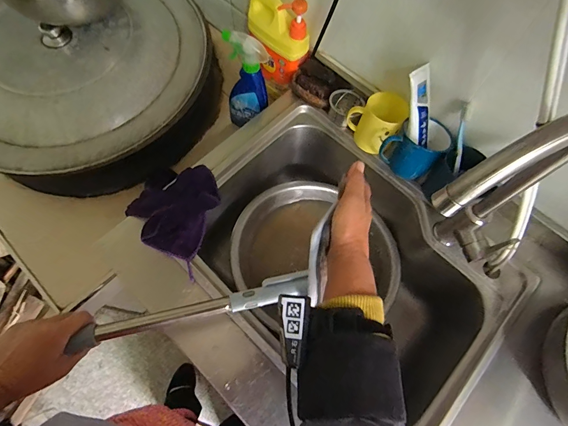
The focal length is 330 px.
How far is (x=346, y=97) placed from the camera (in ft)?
2.239

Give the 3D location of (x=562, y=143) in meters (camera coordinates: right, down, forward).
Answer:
(0.220, -0.055, 0.261)

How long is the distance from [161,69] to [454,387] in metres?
0.814

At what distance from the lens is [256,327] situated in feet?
1.774

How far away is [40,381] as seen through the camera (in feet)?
1.319

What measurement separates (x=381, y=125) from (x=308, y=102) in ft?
0.574

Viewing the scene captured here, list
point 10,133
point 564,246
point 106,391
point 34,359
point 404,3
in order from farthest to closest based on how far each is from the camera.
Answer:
point 106,391
point 10,133
point 564,246
point 404,3
point 34,359

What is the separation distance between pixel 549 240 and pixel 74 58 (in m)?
0.989

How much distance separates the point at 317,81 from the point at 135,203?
0.436 metres

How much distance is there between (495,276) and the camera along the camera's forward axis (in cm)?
59.6

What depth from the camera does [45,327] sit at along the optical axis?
1.344 feet

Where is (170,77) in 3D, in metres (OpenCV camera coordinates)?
(-0.245, -0.294, 0.711)

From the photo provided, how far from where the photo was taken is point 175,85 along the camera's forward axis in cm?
71.1

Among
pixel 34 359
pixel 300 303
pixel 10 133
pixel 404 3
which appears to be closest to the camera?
pixel 300 303

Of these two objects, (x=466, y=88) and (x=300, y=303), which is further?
(x=466, y=88)

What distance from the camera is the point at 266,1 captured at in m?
0.655

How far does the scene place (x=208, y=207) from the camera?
0.615 m

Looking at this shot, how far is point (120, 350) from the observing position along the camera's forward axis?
4.124 feet

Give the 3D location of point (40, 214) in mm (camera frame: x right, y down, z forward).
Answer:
(-540, 2, 730)

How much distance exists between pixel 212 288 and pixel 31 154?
0.455 meters

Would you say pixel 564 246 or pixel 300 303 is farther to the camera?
pixel 564 246

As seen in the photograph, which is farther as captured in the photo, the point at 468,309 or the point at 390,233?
the point at 390,233

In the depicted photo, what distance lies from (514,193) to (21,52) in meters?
0.944
